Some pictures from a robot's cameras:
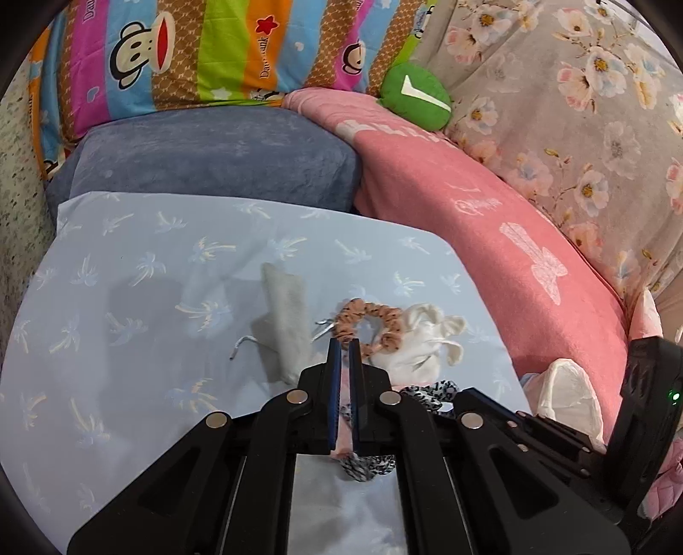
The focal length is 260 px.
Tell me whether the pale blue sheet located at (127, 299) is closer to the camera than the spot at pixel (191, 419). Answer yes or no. No
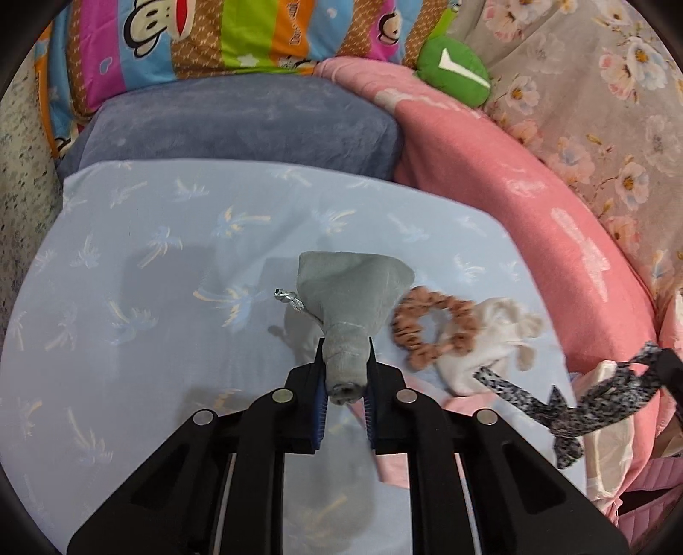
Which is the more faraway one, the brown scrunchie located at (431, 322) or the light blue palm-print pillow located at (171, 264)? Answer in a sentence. Of the brown scrunchie located at (431, 322) and the light blue palm-print pillow located at (171, 264), the one with the larger depth is the brown scrunchie.
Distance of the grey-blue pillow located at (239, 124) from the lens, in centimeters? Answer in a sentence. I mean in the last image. The grey-blue pillow located at (239, 124) lies at roughly 36 cm from the camera.
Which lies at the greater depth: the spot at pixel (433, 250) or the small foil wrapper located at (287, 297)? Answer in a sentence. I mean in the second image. Seen from the camera, of the spot at pixel (433, 250) and the small foil wrapper located at (287, 297) the further one is the spot at pixel (433, 250).
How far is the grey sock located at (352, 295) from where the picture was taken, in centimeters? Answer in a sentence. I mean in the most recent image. Measured from the camera, the grey sock located at (352, 295) is 13 cm away.
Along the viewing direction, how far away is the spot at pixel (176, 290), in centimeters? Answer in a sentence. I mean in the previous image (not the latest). The estimated depth of the spot at pixel (176, 290) from the camera is 23 cm.
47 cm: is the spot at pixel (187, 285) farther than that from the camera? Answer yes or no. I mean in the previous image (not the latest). No
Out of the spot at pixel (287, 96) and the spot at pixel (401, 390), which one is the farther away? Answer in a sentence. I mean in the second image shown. Comparing how far the spot at pixel (287, 96) and the spot at pixel (401, 390) are from the camera, the farther is the spot at pixel (287, 96).
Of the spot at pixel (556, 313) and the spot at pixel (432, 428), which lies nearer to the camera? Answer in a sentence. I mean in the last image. Checking the spot at pixel (556, 313) against the spot at pixel (432, 428), the one with less depth is the spot at pixel (432, 428).
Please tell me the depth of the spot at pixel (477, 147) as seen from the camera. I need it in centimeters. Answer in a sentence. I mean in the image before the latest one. The range from the camera to the spot at pixel (477, 147) is 97 cm.
